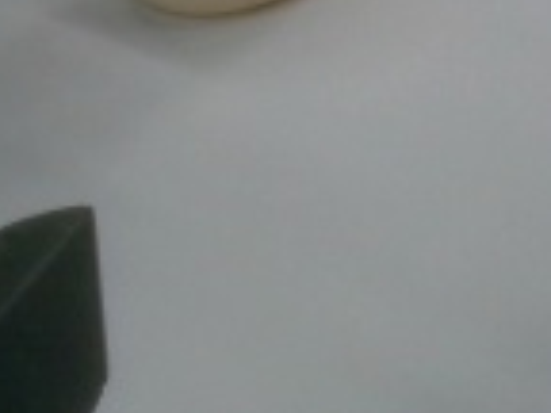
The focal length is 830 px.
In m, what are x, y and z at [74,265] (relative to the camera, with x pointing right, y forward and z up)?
(-0.021, 0.090, -0.006)

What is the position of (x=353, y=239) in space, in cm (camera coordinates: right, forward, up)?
(2.5, 26.3, -1.0)

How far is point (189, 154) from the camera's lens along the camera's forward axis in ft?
1.005

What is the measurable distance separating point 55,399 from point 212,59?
10.95 inches

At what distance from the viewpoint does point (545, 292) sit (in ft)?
0.776

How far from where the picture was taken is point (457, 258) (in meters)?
0.251

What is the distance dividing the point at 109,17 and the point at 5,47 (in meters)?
0.048

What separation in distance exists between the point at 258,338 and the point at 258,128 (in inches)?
3.84

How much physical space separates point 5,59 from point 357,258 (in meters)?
0.202

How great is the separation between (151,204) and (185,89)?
0.066m

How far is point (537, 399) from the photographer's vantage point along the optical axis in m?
0.212

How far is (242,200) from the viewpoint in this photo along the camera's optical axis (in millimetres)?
284

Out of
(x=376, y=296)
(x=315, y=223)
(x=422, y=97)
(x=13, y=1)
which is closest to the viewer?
(x=376, y=296)

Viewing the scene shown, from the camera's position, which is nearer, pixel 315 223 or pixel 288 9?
pixel 315 223

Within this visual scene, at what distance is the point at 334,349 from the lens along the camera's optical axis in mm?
234

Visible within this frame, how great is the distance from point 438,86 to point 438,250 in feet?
0.283

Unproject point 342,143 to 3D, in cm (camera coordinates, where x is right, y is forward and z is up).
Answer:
(2.5, 29.8, 2.3)

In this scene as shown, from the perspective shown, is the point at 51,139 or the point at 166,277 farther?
the point at 51,139

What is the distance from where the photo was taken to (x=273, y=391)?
0.227 metres

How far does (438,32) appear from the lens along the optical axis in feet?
1.119

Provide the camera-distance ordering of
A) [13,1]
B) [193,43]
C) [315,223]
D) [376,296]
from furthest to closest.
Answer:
[13,1], [193,43], [315,223], [376,296]

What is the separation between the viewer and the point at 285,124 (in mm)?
311
